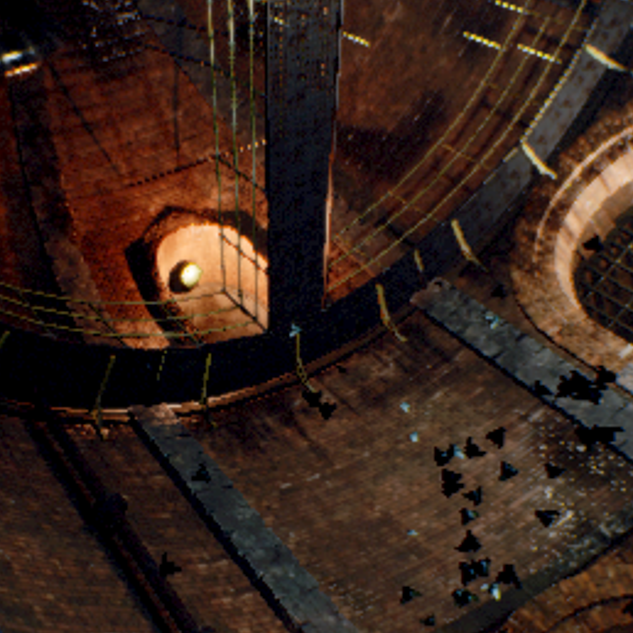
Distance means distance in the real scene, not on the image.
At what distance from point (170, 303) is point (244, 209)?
146 inches

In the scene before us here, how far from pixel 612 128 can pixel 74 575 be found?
428 inches

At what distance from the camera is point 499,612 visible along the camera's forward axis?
941 cm

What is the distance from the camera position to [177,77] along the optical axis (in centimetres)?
1571

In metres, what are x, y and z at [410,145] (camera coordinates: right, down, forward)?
(1.67, -3.08, 15.55)

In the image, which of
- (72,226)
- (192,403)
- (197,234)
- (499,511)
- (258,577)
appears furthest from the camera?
(197,234)

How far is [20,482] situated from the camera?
8.33m

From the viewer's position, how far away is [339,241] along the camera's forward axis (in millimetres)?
14881

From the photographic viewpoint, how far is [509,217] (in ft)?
46.4

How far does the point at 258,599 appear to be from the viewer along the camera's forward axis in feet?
28.5

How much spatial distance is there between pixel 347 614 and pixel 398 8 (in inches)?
451

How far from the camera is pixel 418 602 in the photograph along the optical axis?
9.47 m

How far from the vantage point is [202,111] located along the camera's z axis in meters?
15.7

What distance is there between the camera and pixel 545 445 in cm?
1157

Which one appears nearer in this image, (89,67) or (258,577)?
(258,577)

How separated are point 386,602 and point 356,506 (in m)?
1.64

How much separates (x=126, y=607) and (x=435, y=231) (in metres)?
8.08

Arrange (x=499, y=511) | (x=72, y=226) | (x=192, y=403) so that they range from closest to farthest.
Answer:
(x=499, y=511)
(x=192, y=403)
(x=72, y=226)

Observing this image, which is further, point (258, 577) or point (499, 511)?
point (499, 511)

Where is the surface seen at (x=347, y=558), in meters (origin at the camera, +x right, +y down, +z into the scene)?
(0.37, 3.13, 9.86)

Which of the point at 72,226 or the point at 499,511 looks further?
the point at 72,226

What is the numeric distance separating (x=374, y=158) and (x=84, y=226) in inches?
221

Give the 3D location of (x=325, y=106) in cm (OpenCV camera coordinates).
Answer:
(4, -262, 1063)
